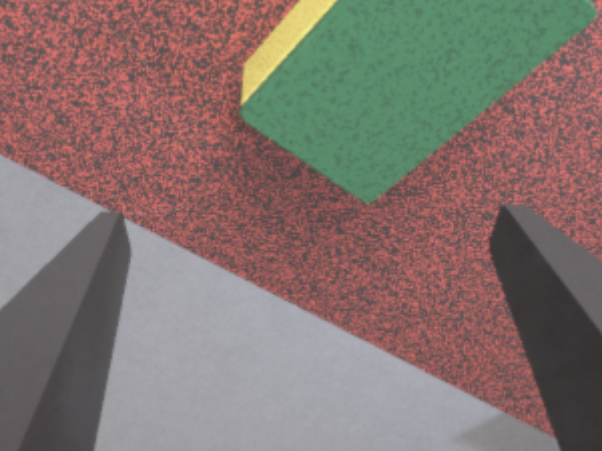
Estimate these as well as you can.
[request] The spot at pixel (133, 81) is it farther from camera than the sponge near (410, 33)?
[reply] yes
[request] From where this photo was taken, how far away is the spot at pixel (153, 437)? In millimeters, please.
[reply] About 1865 mm from the camera.
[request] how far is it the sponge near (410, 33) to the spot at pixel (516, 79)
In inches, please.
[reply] The distance is about 1.6 in.
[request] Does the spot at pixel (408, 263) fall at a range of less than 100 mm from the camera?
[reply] no
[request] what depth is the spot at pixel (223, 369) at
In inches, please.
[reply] Roughly 63.5 in from the viewpoint.
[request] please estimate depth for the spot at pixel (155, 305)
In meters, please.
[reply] I'd estimate 1.402 m.
